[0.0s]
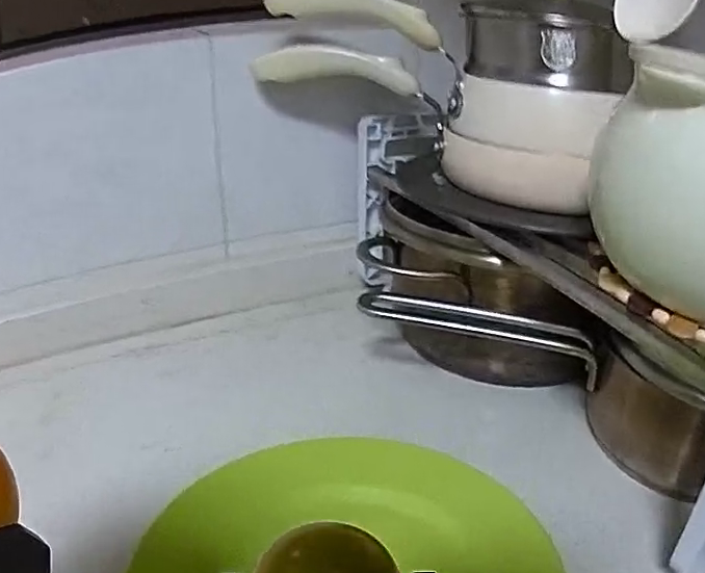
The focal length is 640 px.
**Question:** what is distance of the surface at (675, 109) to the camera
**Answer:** I'd say 26.5 cm.

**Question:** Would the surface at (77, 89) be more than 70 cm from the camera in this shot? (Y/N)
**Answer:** N.

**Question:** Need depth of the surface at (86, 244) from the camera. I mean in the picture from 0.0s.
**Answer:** Depth: 50.8 cm.

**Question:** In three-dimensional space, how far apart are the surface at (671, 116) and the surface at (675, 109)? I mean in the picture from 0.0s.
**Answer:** Approximately 0.5 cm.

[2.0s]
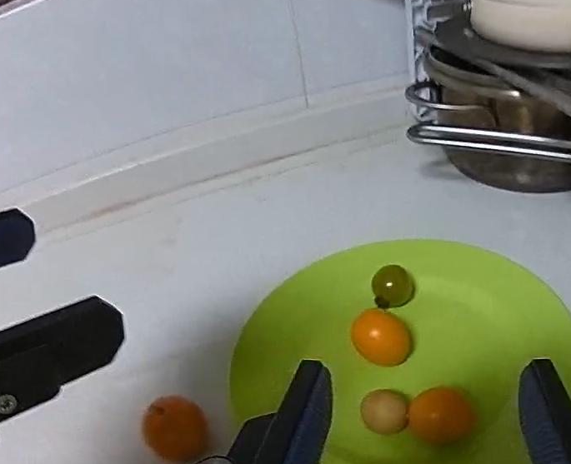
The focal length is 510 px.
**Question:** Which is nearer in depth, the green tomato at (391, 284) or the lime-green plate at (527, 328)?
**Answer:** That's the lime-green plate.

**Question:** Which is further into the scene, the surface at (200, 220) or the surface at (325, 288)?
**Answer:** The surface at (200, 220), by depth.

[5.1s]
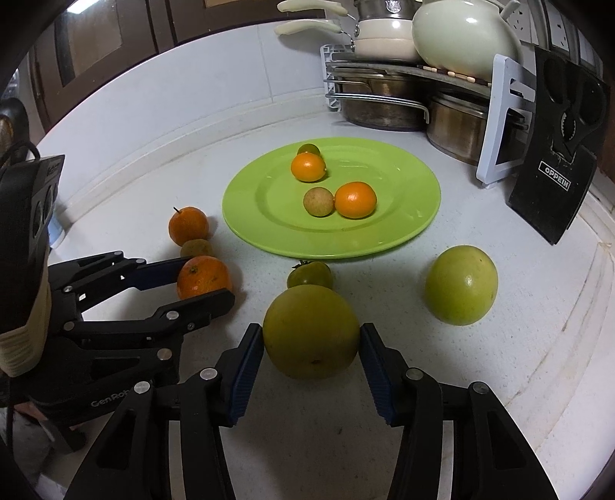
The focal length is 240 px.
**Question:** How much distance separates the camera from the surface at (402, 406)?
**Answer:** The camera is 6.3 cm from the surface at (402, 406).

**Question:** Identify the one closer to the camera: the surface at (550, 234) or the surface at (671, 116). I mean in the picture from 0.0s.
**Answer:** Pretty sure it's the surface at (671, 116).

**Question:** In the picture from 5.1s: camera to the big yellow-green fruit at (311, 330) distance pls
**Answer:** Depth: 9.9 cm.

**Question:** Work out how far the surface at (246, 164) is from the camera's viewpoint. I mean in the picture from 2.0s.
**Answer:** Roughly 57.6 cm.

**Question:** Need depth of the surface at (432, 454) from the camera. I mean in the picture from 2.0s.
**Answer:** Close to 25.2 cm.

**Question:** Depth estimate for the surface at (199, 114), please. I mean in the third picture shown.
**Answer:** It's 38.4 cm away.

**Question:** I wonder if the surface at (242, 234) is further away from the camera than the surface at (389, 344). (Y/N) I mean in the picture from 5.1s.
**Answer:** Y.

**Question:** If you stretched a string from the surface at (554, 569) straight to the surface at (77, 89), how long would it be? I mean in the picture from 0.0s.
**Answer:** Approximately 46.7 cm.

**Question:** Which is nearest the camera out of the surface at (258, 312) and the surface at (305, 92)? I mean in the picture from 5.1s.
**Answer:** the surface at (258, 312)

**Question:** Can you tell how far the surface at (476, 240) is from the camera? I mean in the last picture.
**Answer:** 17.6 cm, roughly.

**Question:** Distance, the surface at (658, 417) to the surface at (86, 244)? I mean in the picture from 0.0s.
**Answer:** Around 45.1 cm, point to point.

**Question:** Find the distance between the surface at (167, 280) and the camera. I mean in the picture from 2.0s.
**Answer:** Depth: 44.5 cm.

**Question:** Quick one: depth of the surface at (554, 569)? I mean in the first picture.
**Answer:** About 28.5 cm.

